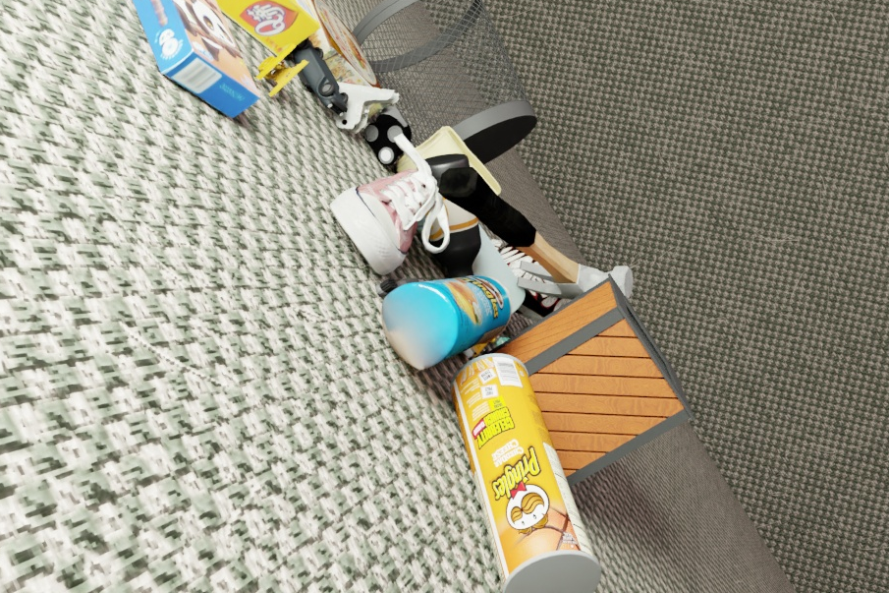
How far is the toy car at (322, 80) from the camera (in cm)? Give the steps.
Edge pixels: (300, 43), (339, 113)
Actual size across the view ≈ 9.1 cm
Size in the image = √((339 - 300)² + (113 - 43)²) = 80 px
Focal length ≈ 900 px
Depth = focal length × actual size / size in the image = 900 × 9.1 / 80 = 102.4 cm
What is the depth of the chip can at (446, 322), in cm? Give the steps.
Edge pixels: (380, 312), (512, 312)
Actual size across the view ≈ 12.2 cm
Size in the image = 512 - 380 = 132 px
Depth = focal length × actual size / size in the image = 900 × 12.2 / 132 = 83.2 cm
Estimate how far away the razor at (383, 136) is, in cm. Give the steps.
Edge pixels: (373, 117), (401, 154)
Actual size across the view ≈ 6.2 cm
Size in the image = √((401 - 373)² + (154 - 117)²) = 46 px
Depth = focal length × actual size / size in the image = 900 × 6.2 / 46 = 121.3 cm
